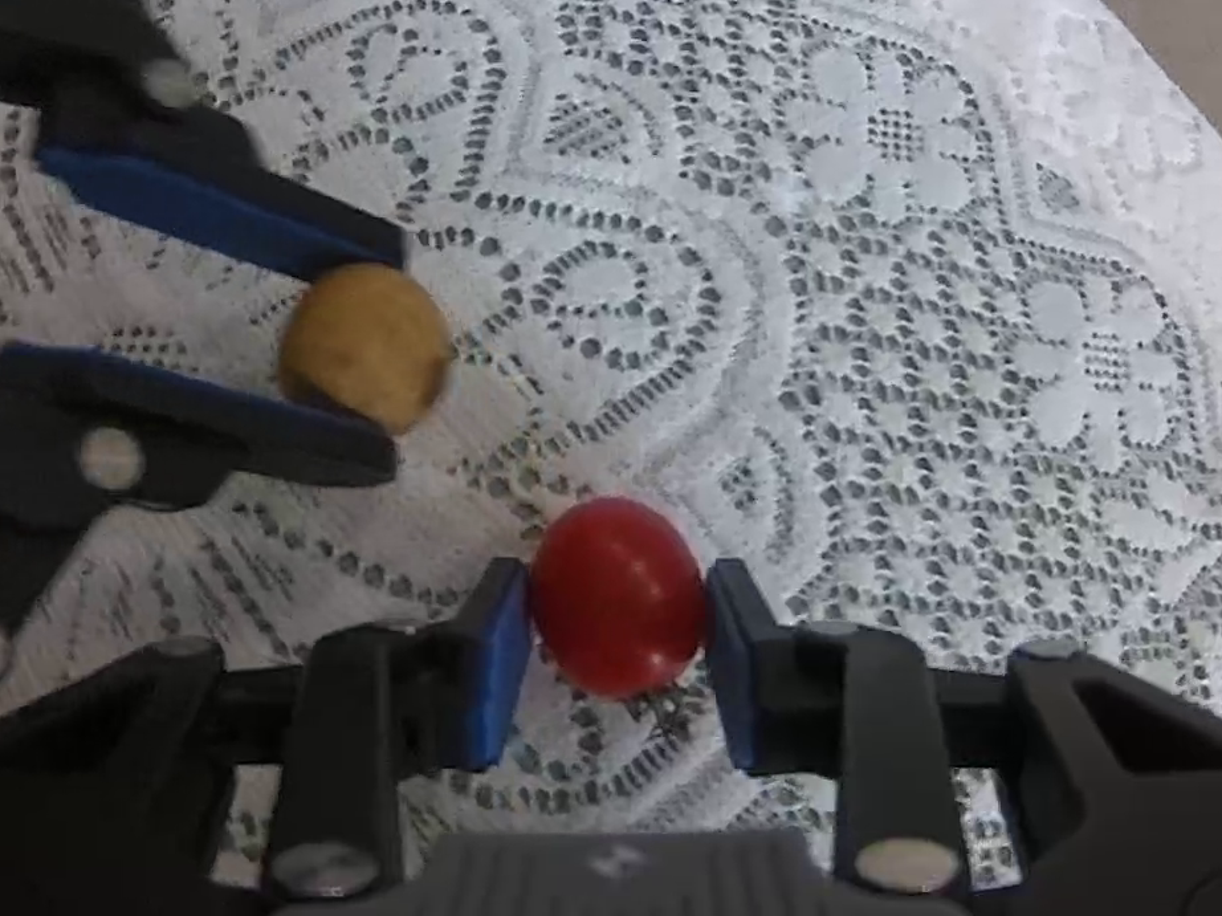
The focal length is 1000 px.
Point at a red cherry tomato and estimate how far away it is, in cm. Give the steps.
Position in the image: (619, 611)
Edge pixels: (586, 503), (650, 694)
Apparent size = √((650 - 586)² + (694 - 503)²) = 201 px
Real size ≈ 3.0 cm
Depth = focal length × real size / apparent size = 1000 × 3.0 / 201 = 14.9 cm
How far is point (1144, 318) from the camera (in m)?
0.223
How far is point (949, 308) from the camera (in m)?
0.211
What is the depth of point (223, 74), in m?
0.196
